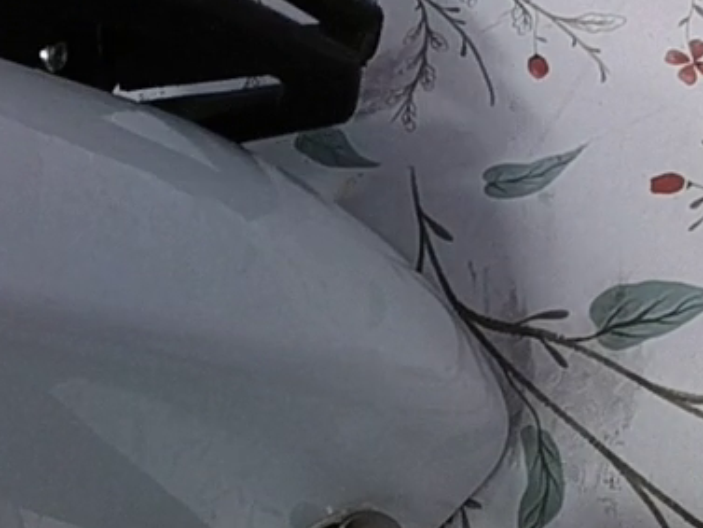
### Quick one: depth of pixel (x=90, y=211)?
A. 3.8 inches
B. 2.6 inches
B.

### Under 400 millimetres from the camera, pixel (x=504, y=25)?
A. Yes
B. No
A.

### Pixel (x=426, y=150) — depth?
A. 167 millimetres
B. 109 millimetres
A.

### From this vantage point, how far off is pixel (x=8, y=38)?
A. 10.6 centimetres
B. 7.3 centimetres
A.

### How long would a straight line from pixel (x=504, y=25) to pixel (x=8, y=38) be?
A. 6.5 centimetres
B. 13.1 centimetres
B.

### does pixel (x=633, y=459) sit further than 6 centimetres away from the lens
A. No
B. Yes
B.

